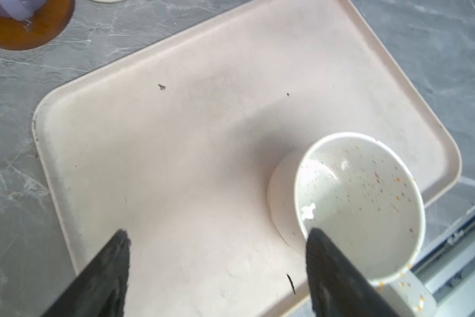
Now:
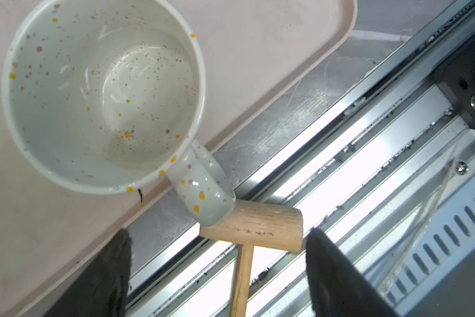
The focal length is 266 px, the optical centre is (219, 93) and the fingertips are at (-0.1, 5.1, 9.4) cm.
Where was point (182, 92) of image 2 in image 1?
[333, 201]
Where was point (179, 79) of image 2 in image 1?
[331, 189]
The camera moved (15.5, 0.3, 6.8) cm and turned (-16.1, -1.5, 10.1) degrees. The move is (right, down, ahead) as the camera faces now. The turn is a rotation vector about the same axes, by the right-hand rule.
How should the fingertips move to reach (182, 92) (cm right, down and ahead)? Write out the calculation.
Same point in image 1: (333, 201)
Lens distortion: small
With the camera's turn undone = (333, 201) rotated by (16.1, 1.5, -10.1) degrees = (344, 101)
Shift in x = 344 - 182 = 162 px
Pixels from centre = 344 - 219 = 125 px
Depth = (focal length * move right - pixels from centre * move ahead) / shift = (266 * 15.5 - 125 * 6.8) / 162 = (4123 - 850) / 162 = 3273 / 162 = 20.2 cm
Right of the camera = (x - centre x) * depth / focal length = (182 - 219) * 20.2 / 266 = -2.8 cm
Down from the camera = (y - centre y) * depth / focal length = (92 - 93) * 20.2 / 266 = -0.1 cm
From the fingertips = (right, down, depth) - fingertips = (-2.8, -0.1, 20.2) - (-0.1, 5.1, 9.4) = (-2.7, -5.2, 10.8) cm
Is that point where the fingertips would close? no
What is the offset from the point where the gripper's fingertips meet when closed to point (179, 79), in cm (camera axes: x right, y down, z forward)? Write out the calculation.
Same point in image 1: (331, 189)
Lens distortion: small
With the camera's turn undone = (331, 189) rotated by (16.1, 1.5, -10.1) degrees = (342, 91)
Shift in x = 342 - 179 = 163 px
Pixels from centre = 342 - 219 = 123 px
Depth = (focal length * move right - pixels from centre * move ahead) / shift = (266 * 15.5 - 123 * 6.8) / 163 = (4123 - 836.4) / 163 = 3286.6 / 163 = 20.2 cm
Right of the camera = (x - centre x) * depth / focal length = (179 - 219) * 20.2 / 266 = -3.0 cm
Down from the camera = (y - centre y) * depth / focal length = (79 - 93) * 20.2 / 266 = -1.1 cm
From the fingertips = (right, down, depth) - fingertips = (-3.0, -1.1, 20.2) - (-0.1, 5.1, 9.4) = (-2.9, -6.2, 10.8) cm
Is that point where the fingertips would close? no
